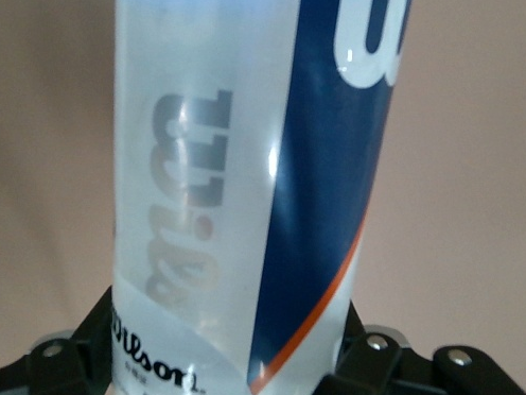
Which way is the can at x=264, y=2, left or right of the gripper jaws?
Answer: right
